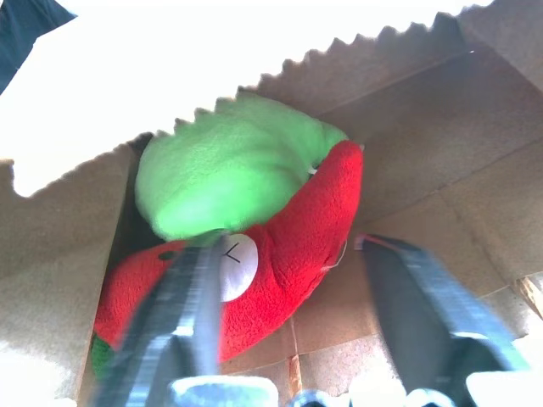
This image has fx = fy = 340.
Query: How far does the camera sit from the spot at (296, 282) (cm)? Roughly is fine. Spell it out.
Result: Twelve centimetres.
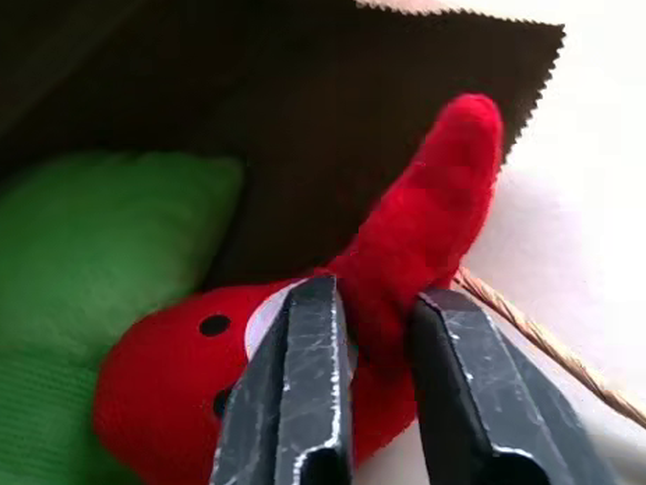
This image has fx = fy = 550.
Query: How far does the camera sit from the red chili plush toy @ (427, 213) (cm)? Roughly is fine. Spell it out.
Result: Nine centimetres.
